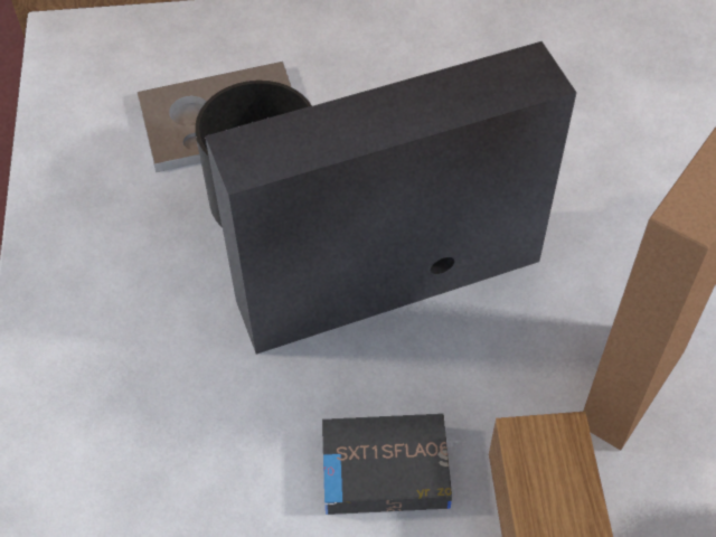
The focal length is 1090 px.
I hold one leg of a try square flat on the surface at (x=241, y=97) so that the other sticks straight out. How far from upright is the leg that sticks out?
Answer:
90 deg
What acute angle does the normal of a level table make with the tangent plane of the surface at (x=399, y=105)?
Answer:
90 deg
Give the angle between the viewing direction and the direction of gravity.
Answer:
35 deg
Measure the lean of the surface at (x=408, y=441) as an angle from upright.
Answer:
90 deg
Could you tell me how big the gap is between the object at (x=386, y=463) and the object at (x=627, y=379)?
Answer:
89 mm
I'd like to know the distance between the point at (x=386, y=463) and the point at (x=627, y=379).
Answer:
156 mm
